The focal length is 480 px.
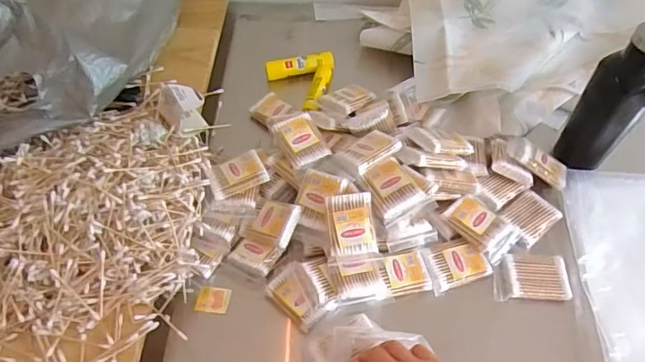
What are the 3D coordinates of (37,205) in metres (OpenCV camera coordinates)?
(-0.307, 0.027, 0.521)

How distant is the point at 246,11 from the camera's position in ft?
2.816

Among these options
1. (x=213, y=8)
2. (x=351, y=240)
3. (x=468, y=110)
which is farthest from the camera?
(x=213, y=8)

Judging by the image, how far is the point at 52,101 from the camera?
608 mm

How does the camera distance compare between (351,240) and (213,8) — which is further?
(213,8)

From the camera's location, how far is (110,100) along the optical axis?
64.6 centimetres

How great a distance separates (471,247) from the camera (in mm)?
601

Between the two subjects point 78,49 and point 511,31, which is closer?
point 78,49

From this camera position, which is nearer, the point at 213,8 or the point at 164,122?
the point at 164,122

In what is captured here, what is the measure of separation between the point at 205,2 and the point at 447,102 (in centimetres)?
45.7

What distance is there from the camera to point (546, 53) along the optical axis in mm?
726

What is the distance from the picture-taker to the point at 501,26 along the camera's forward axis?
74.5cm

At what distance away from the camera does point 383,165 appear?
23.91 inches

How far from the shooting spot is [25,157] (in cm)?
56.6

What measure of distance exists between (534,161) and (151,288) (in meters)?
0.505

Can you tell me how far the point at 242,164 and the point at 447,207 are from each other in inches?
10.57

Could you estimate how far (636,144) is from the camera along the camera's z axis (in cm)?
74.1

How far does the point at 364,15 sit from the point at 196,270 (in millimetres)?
525

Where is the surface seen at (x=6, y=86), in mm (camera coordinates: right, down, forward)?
(-429, -128, 656)

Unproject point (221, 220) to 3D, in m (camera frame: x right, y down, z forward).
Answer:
(-0.125, 0.049, 0.603)

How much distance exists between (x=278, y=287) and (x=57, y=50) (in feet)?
1.310

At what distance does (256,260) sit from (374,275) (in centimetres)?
14.3

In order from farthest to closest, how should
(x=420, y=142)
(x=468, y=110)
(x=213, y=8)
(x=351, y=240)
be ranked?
(x=213, y=8)
(x=468, y=110)
(x=420, y=142)
(x=351, y=240)
